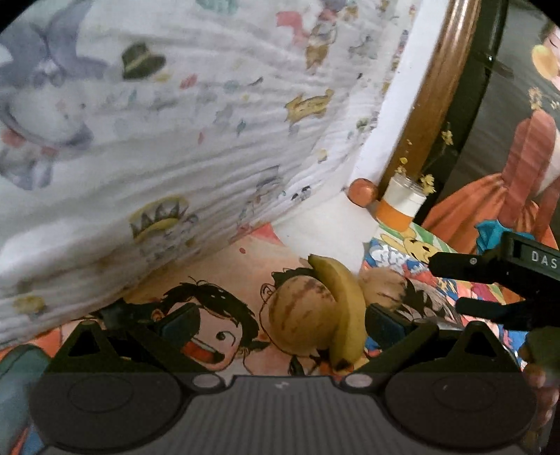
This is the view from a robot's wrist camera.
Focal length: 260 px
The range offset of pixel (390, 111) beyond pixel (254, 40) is forty-one centimetres.
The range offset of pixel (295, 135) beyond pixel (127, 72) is thirteen centimetres.
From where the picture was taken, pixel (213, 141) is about twelve centimetres away.
